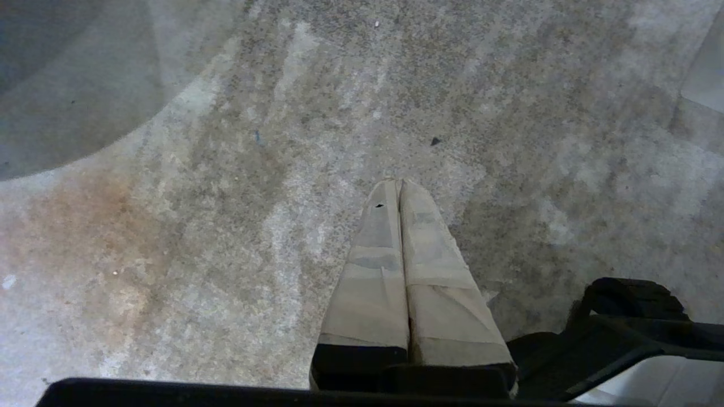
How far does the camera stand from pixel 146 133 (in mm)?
519

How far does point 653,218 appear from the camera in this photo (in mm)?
512

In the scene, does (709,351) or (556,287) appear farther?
(556,287)

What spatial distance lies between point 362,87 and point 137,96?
1.044 feet

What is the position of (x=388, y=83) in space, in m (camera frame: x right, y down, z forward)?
(0.037, -0.172, 0.500)

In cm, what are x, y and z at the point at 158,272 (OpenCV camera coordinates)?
(-30.7, 9.5, 54.8)

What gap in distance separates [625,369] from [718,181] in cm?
39.3

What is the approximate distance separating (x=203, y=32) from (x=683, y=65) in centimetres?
64.9

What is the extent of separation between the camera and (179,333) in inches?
22.05

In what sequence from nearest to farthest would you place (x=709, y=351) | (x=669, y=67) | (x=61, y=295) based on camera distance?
1. (x=709, y=351)
2. (x=669, y=67)
3. (x=61, y=295)

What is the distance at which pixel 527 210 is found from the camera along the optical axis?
1.694 feet

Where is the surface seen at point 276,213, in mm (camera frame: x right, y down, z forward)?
(-123, 7, 528)

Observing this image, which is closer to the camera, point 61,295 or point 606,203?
point 606,203

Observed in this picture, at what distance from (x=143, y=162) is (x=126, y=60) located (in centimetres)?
14.2

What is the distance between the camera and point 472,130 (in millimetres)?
504

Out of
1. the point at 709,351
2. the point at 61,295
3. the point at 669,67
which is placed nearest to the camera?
the point at 709,351

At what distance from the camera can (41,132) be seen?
0.526m

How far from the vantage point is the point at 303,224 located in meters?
0.529

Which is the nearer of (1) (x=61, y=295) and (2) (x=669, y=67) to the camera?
(2) (x=669, y=67)

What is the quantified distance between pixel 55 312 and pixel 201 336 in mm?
231

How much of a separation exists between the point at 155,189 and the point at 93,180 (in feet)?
0.313

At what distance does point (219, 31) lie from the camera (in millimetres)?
497

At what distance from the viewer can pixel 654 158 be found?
1.641ft
